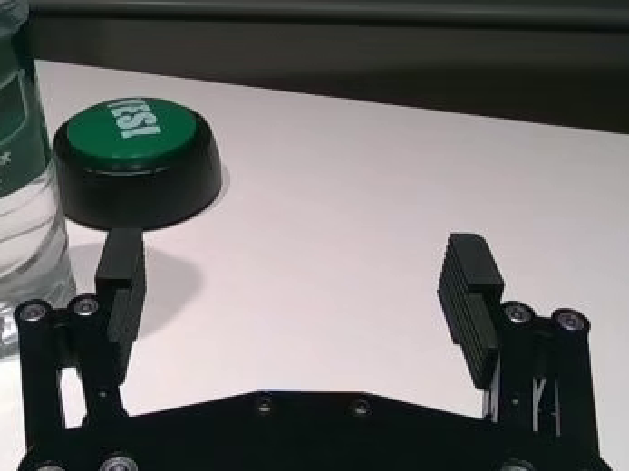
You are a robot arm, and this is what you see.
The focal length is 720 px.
> Estimate how far from the lens the small low round button seen at (138, 158) is. Reply in plain English.
Its depth is about 30.6cm.
> distance from the small low round button seen at (138, 158) to pixel (57, 461)? Reply in plain English.
Roughly 21.8cm in a straight line.
> Please determine whether pixel (69, 221) is closer to the camera than pixel (488, 15).
yes
> Pixel (464, 404) — depth? Reply in plain English.
Roughly 25.3cm from the viewpoint.
> Guess how far pixel (437, 252) is from the lens. Reply in plain English.
Its depth is about 32.0cm.
